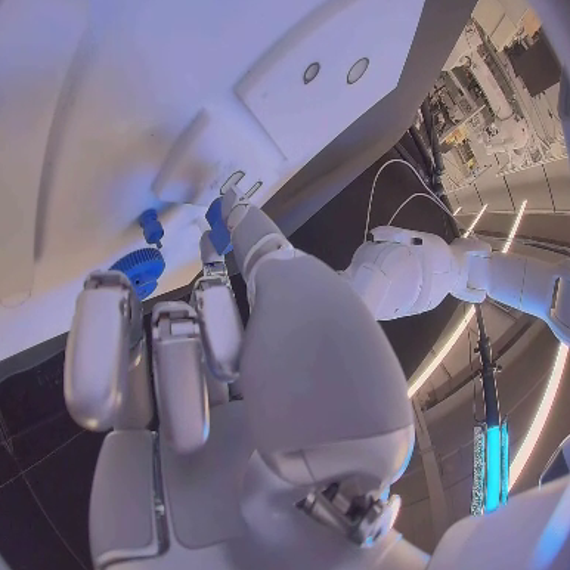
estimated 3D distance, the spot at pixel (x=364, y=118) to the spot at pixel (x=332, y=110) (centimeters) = 10
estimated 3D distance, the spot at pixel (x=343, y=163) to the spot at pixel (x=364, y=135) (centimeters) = 7
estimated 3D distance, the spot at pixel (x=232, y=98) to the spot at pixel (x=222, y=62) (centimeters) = 2
